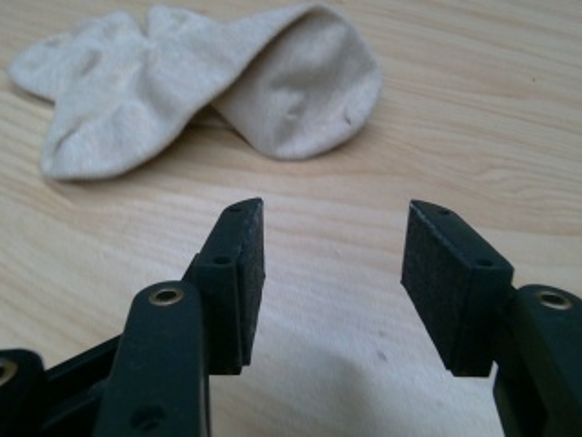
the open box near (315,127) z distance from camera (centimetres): no open box in view
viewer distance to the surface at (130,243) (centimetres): 15.3
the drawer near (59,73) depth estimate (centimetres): drawer not found
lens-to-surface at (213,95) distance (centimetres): 15.9
